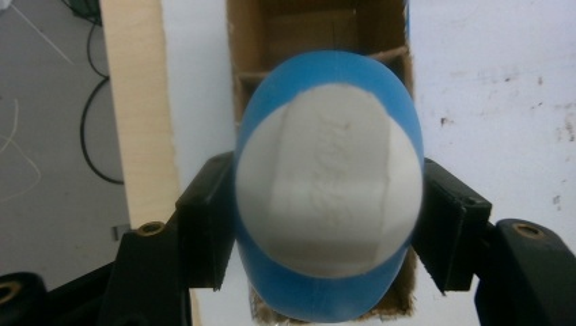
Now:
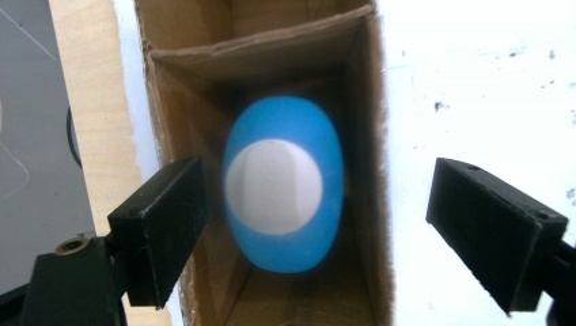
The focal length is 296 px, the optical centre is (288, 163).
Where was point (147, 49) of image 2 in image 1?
[235, 73]
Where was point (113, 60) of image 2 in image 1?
[157, 71]
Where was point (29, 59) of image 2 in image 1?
[47, 62]
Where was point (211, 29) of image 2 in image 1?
[258, 51]
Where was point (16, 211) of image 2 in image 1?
[25, 209]
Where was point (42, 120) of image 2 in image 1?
[56, 121]
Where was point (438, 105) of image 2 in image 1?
[443, 120]
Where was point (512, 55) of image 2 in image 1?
[507, 80]
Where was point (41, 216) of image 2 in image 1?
[49, 215]
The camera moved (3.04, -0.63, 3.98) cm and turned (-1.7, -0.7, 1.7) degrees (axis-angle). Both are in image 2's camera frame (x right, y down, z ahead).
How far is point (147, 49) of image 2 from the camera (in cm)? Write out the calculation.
In image 1: (235, 73)
Lens distortion: small
With the camera's turn undone = (235, 73) rotated by (1.7, 0.7, -1.7) degrees = (235, 65)
Disparity in x = 235 - 147 = 88 px
Pixels from centre = 235 - 288 = -53 px
Depth = (focal length · move right - pixels from centre · move ahead) / disparity = (296 · 3.04 - (-53) · 3.98) / 88 = (899.84 - (-210.94)) / 88 = 1110.78 / 88 = 12.6 cm
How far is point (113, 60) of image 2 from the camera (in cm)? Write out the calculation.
In image 1: (157, 71)
Lens distortion: small
With the camera's turn undone = (157, 71) rotated by (1.7, 0.7, -1.7) degrees = (157, 66)
Disparity in x = 157 - 113 = 44 px
Pixels from centre = 157 - 288 = -131 px
Depth = (focal length · move right - pixels from centre · move ahead) / disparity = (296 · 3.04 - (-131) · 3.98) / 44 = (899.84 - (-521.38)) / 44 = 1421.22 / 44 = 32.3 cm
